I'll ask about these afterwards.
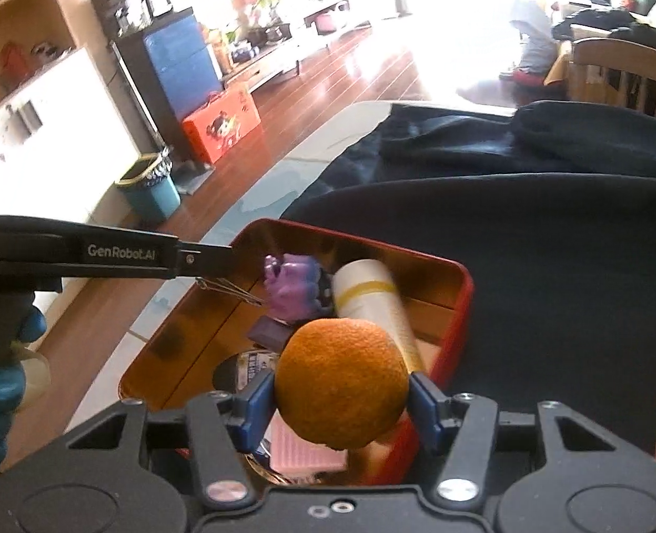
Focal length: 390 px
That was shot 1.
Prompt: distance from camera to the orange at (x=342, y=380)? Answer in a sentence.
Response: The camera is separated from the orange at (x=342, y=380) by 117 mm.

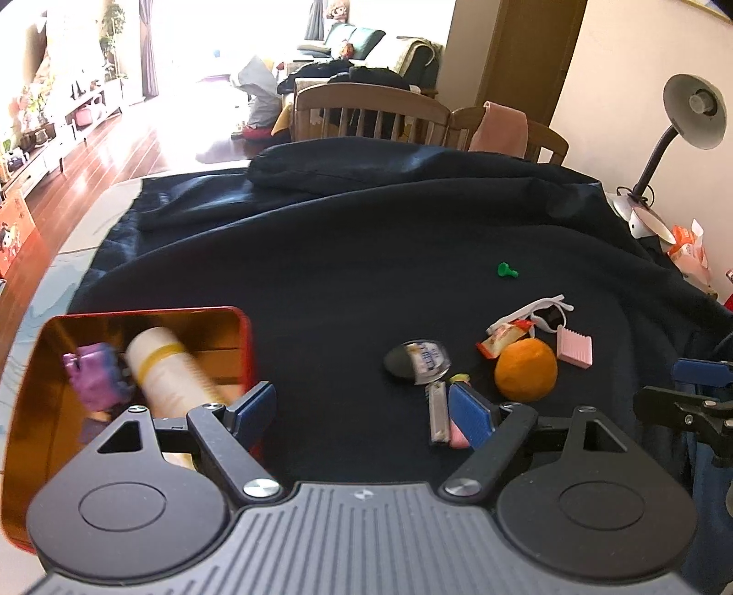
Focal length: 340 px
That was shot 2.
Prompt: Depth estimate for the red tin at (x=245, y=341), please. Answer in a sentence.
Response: From where the picture was taken, the red tin at (x=245, y=341) is about 208 mm away.

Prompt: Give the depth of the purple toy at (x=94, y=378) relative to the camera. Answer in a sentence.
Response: The estimated depth of the purple toy at (x=94, y=378) from the camera is 180 mm.

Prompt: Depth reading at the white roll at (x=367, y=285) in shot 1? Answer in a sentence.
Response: The white roll at (x=367, y=285) in shot 1 lies at roughly 258 mm from the camera.

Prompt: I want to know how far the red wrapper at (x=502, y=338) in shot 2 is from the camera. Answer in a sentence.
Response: Relative to the camera, the red wrapper at (x=502, y=338) in shot 2 sits at a depth of 286 mm.

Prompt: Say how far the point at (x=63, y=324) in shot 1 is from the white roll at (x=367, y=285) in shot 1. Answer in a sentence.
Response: Taking depth into account, the point at (x=63, y=324) in shot 1 and the white roll at (x=367, y=285) in shot 1 are 1816 mm apart.

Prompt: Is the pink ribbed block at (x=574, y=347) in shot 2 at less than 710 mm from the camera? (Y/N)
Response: Y

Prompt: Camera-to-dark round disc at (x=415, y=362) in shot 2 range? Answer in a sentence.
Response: The distance between the lens and the dark round disc at (x=415, y=362) in shot 2 is 272 mm.

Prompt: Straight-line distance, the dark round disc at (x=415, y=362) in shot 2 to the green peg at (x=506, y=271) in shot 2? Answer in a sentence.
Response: A string stretched from the dark round disc at (x=415, y=362) in shot 2 to the green peg at (x=506, y=271) in shot 2 would measure 182 mm.

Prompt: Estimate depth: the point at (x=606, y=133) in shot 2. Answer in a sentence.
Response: Measured from the camera, the point at (x=606, y=133) in shot 2 is 794 mm away.

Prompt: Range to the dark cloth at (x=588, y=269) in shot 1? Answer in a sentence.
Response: The dark cloth at (x=588, y=269) in shot 1 is at a depth of 276 mm.

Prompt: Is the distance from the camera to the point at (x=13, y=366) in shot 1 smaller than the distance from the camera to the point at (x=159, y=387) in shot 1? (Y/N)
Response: Y

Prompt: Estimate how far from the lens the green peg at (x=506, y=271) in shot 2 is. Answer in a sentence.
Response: The camera sees the green peg at (x=506, y=271) in shot 2 at a depth of 373 mm.

